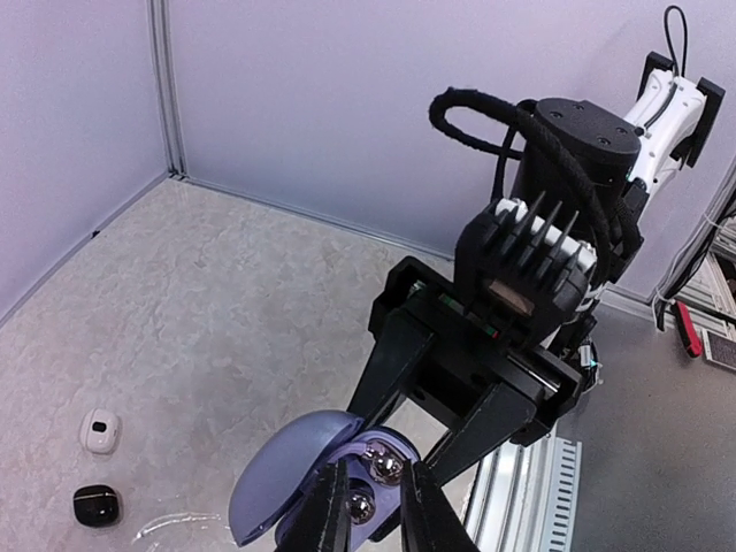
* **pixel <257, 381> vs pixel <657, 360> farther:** pixel <657, 360>
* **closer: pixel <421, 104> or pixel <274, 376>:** pixel <274, 376>
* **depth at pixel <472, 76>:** 527 millimetres
